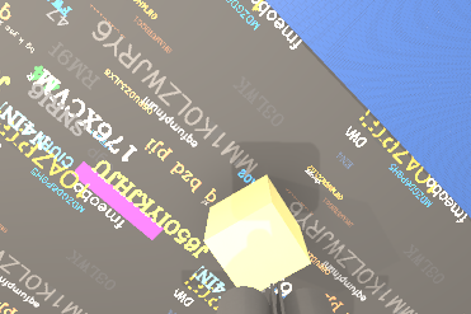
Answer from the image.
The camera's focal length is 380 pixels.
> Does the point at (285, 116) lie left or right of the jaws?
right
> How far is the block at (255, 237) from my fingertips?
11.7 centimeters
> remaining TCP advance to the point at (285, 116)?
15.5 centimeters
